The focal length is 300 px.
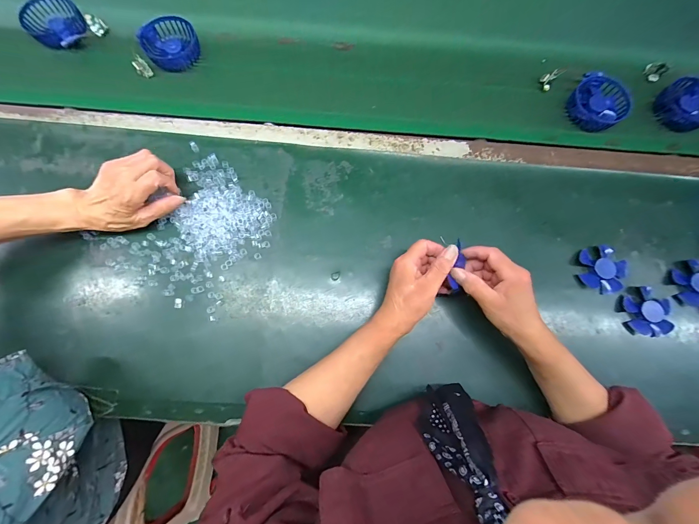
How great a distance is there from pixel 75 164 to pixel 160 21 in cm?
28.1

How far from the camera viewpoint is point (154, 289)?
1.381ft

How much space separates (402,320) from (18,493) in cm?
40.1

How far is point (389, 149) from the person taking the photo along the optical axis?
0.49 m

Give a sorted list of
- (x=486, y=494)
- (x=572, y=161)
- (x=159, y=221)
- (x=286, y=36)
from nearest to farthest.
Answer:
(x=486, y=494)
(x=159, y=221)
(x=572, y=161)
(x=286, y=36)

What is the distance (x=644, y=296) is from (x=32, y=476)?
0.77 meters

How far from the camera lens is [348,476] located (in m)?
0.24

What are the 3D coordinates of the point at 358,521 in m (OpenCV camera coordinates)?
(0.006, 0.187, 0.216)

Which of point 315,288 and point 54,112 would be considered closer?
point 315,288

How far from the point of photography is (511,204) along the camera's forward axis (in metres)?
0.47

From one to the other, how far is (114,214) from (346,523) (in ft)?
1.44

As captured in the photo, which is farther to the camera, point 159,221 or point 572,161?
point 572,161

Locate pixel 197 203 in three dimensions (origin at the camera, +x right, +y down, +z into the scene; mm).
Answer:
(-223, -85, 435)

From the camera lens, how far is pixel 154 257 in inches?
16.93

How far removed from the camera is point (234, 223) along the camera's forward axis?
437mm

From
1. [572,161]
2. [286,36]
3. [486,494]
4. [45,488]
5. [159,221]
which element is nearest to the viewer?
[486,494]

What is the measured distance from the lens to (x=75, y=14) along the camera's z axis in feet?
1.67

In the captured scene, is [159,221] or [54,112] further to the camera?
[54,112]

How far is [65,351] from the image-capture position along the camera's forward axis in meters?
0.39

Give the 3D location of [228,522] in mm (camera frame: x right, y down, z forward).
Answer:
(-94, 203, 232)

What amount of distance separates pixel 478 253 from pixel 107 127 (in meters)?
0.59

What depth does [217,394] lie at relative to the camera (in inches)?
15.56

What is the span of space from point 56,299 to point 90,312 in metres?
0.06
